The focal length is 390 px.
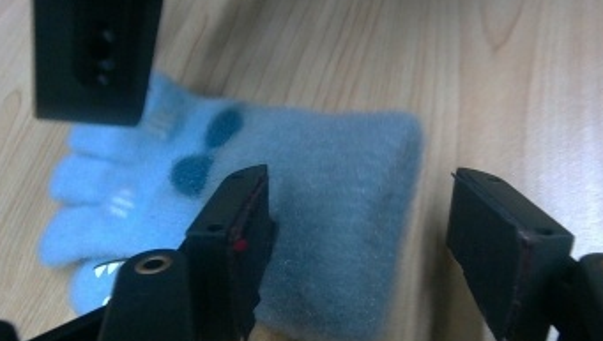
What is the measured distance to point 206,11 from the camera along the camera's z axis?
0.625 feet

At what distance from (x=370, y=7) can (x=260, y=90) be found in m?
0.058

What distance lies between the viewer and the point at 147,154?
13.6cm

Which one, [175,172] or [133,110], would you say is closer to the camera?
[133,110]

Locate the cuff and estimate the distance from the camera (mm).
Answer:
(340,228), 104 mm

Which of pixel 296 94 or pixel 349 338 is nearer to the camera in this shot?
pixel 349 338

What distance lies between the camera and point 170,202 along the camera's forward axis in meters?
0.124

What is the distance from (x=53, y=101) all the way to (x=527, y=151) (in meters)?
0.131

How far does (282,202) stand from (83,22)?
0.060m

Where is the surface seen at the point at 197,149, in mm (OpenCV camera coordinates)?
(-35, -7, 131)

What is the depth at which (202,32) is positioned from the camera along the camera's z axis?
18.4 cm

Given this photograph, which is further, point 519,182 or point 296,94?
point 296,94

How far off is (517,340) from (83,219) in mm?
138

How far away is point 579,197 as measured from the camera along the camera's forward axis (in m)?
0.105

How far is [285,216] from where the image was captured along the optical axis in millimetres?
99

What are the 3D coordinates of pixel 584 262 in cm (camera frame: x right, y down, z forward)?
(5.0, 1.6, 6.4)

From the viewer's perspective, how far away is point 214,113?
0.134 meters

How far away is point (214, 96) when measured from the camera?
0.163 metres
